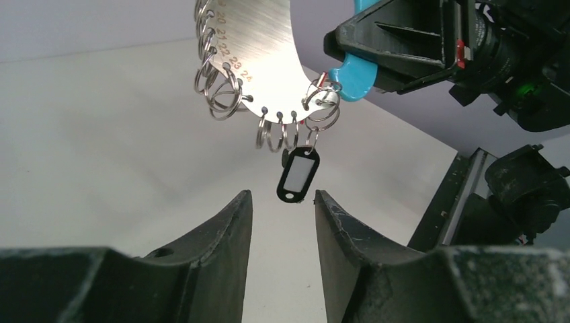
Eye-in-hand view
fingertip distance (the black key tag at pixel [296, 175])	5 cm
